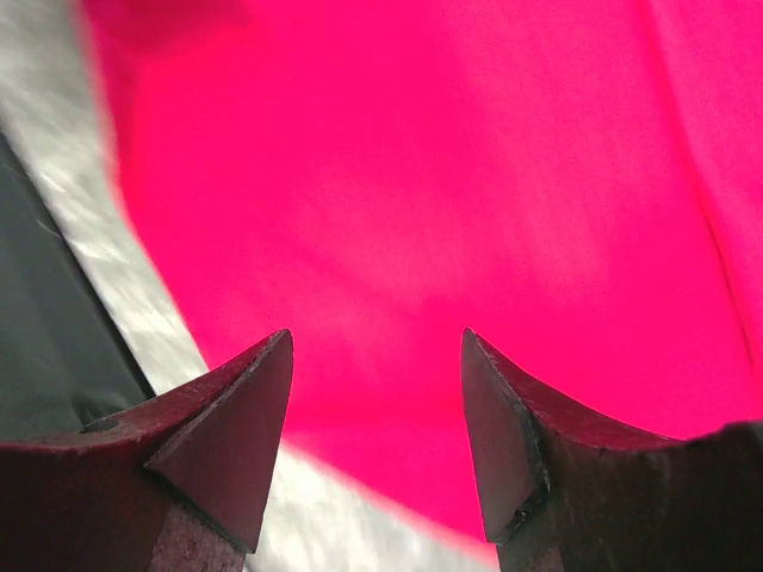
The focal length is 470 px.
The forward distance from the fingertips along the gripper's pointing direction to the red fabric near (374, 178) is 121 mm.
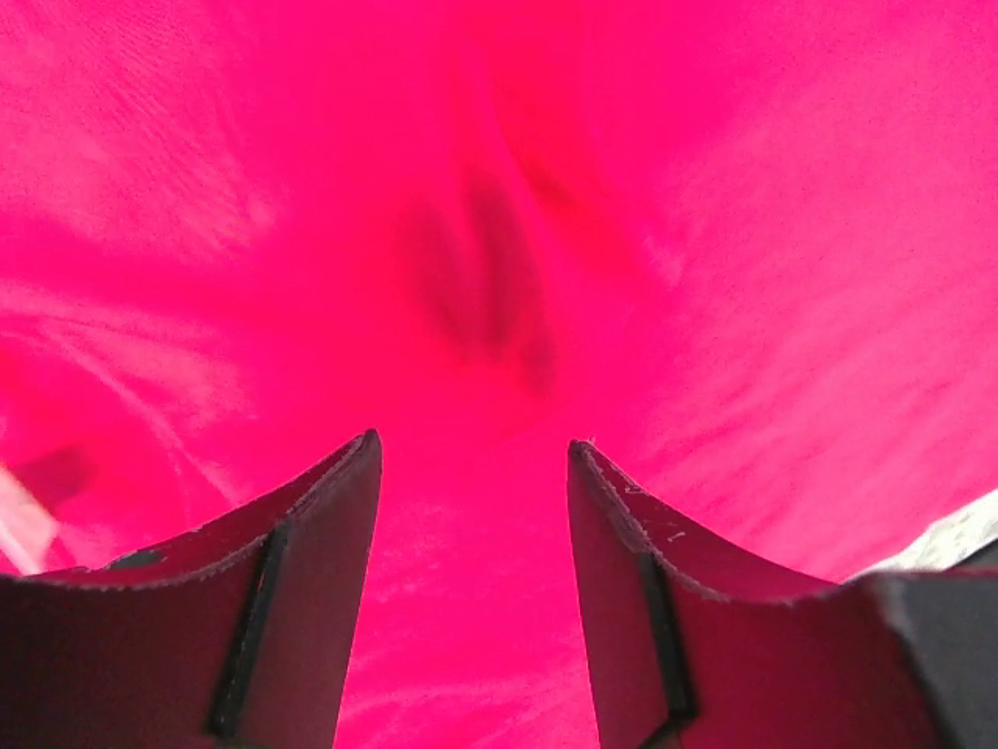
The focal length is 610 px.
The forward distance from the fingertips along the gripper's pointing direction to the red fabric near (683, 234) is 84 mm.
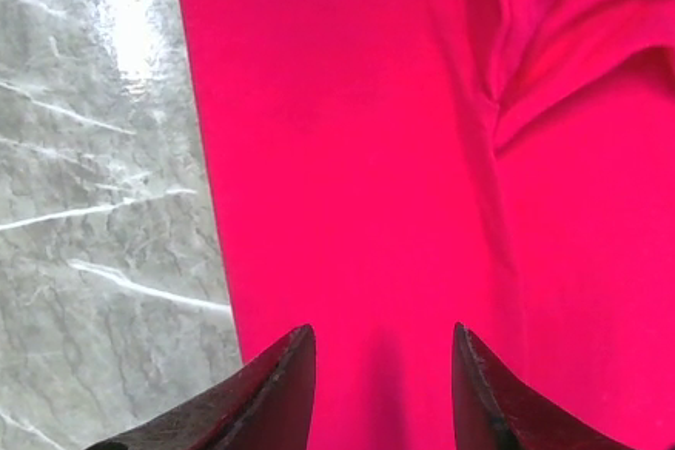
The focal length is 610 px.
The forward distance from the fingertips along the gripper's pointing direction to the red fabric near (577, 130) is 93 mm.
